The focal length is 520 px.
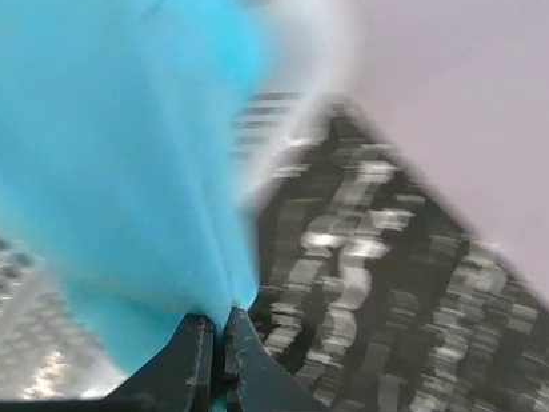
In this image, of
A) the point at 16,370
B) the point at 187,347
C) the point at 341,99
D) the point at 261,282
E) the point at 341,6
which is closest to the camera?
the point at 187,347

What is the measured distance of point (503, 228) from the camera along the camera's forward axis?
0.471 m

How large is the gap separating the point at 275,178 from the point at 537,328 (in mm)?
346

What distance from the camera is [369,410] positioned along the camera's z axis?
0.427m

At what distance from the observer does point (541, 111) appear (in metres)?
0.323

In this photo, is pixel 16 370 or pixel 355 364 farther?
pixel 355 364

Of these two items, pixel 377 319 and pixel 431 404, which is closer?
pixel 377 319

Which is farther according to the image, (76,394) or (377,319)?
(377,319)

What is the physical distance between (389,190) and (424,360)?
6.13 inches

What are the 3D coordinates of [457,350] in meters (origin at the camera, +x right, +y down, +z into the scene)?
(0.168, 0.133, 0.482)

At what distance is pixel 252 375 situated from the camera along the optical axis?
9.1 cm

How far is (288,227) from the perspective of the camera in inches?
15.20

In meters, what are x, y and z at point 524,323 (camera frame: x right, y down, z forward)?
(0.249, 0.118, 0.531)

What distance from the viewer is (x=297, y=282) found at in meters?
0.390

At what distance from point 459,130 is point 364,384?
8.33 inches

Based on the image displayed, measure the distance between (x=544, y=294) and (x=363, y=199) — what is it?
248 mm

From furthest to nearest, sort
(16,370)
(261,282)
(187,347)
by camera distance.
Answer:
(261,282) > (16,370) > (187,347)

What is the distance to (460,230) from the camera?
0.482 meters

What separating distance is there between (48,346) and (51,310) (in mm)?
21

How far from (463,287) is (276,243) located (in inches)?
8.08

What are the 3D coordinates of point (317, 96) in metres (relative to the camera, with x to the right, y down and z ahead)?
(0.021, -0.055, 0.273)

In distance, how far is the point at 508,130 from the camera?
352 mm

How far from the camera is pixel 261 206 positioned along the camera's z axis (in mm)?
374
